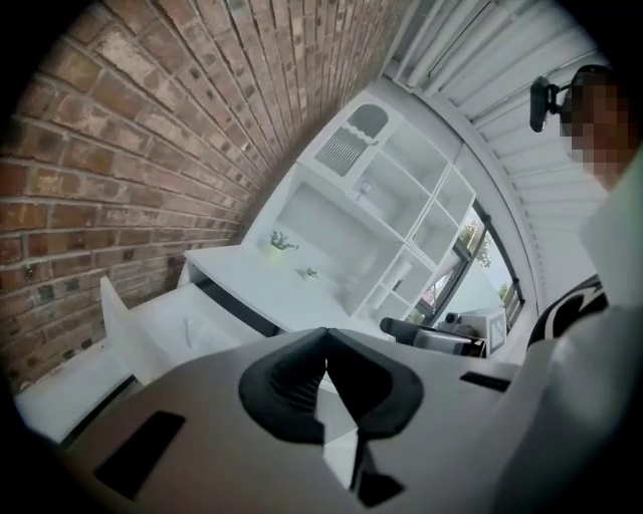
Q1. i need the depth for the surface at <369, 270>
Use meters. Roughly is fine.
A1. 0.98 m

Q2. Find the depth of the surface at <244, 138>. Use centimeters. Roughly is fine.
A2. 43 cm

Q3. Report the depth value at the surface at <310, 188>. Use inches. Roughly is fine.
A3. 37 in

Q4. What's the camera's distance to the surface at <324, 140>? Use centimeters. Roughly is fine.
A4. 65 cm

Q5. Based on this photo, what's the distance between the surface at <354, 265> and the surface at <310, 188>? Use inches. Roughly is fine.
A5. 23 in

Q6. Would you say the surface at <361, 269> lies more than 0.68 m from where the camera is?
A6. Yep

